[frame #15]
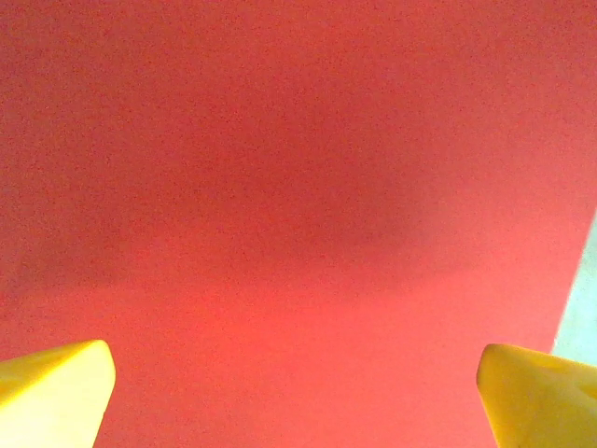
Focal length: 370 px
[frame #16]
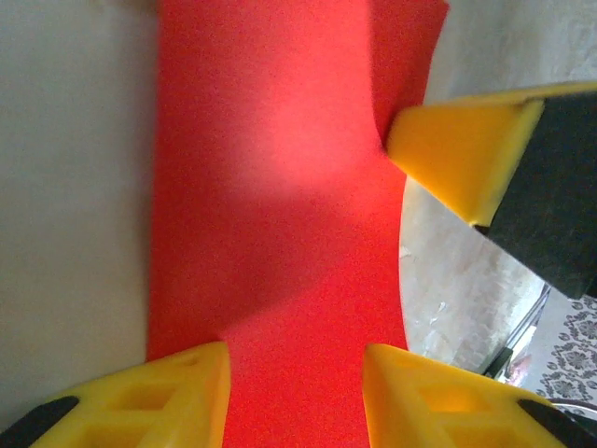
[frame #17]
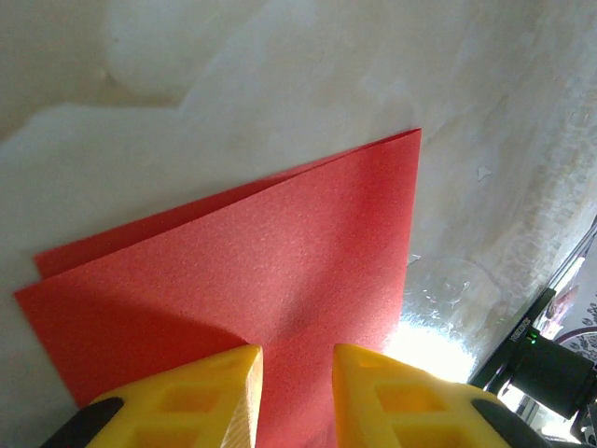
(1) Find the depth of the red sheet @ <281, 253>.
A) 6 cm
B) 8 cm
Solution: B) 8 cm
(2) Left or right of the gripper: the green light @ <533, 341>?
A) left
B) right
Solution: B) right
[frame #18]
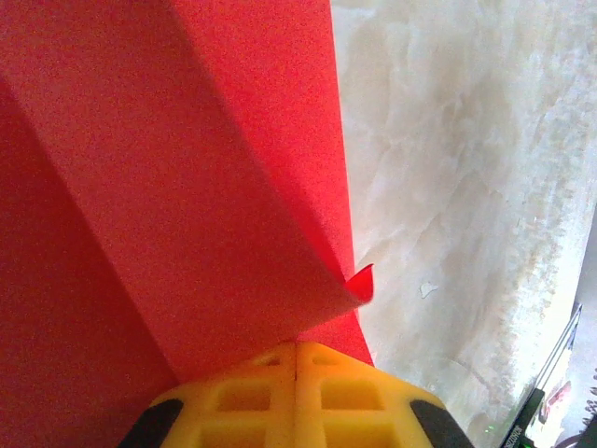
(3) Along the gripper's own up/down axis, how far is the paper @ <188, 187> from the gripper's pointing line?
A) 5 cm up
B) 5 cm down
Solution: A) 5 cm up
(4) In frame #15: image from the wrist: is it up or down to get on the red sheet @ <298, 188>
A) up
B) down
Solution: A) up
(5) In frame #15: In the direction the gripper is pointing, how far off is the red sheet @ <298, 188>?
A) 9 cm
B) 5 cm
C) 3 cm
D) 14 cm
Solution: C) 3 cm
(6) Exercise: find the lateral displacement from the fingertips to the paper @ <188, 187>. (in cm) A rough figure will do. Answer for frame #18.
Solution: 2 cm to the left.
